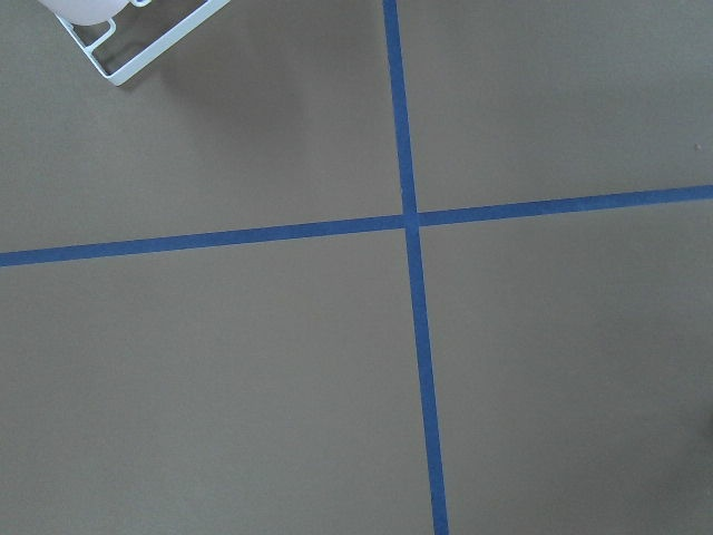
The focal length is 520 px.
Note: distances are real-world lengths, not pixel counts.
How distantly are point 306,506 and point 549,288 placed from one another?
0.753ft

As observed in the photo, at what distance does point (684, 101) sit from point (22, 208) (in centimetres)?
48.3

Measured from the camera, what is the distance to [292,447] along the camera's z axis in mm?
366

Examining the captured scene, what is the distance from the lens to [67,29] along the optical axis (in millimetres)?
376

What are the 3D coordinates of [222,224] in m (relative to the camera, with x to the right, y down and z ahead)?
(-0.097, -0.033, 0.373)

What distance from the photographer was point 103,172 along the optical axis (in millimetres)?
377

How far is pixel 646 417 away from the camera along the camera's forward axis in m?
0.358

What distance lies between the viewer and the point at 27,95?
0.381m

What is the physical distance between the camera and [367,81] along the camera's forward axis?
14.69 inches

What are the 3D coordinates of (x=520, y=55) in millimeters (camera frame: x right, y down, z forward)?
(117, -154, 370)

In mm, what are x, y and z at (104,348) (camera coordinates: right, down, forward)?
(-182, 56, 373)

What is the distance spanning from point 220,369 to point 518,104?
0.285 m

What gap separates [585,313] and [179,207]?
11.71 inches

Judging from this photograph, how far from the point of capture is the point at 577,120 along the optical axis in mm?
367

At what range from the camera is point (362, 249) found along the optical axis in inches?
14.52

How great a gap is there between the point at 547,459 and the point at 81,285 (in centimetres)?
35.3

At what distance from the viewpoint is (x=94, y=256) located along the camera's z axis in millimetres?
376

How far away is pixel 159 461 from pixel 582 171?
0.364m
